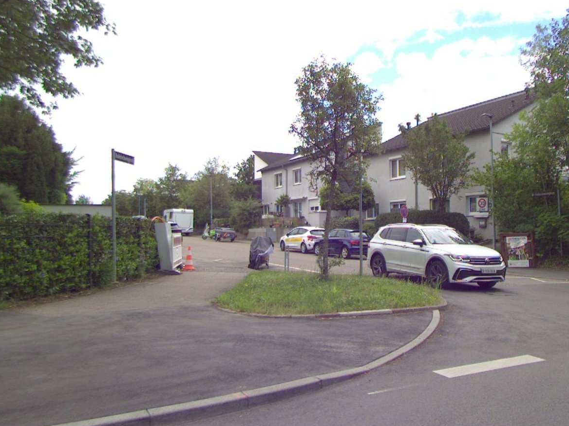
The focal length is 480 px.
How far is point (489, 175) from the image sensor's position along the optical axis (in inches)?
788

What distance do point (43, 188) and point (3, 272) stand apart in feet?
95.3

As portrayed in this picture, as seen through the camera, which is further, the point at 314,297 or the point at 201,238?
the point at 201,238

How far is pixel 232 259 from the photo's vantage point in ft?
66.2

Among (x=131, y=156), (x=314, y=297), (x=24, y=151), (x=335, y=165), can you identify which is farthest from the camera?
(x=24, y=151)

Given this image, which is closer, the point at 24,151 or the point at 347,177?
the point at 347,177

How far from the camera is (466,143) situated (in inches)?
1011

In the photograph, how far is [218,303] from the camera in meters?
8.31

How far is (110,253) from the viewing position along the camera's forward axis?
10949 millimetres

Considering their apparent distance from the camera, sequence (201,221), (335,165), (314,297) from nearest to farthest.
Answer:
1. (314,297)
2. (335,165)
3. (201,221)

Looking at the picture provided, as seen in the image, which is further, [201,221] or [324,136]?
[201,221]

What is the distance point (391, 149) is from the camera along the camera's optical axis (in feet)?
102

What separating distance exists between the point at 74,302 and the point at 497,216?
56.9ft

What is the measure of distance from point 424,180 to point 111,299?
18540 mm

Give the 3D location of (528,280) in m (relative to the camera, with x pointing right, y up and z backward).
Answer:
(7.02, -1.88, -13.30)

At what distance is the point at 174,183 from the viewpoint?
66296 mm

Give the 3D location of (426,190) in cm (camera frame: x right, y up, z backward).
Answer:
(859, 131, -2840)

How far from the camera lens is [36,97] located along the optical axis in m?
12.3

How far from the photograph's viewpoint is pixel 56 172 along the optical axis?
3778cm

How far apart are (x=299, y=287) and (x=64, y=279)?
4.55m

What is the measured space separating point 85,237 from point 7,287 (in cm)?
214

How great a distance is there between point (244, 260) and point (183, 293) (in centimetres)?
965

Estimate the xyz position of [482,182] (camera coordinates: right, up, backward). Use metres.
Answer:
(8.78, 1.32, -20.68)
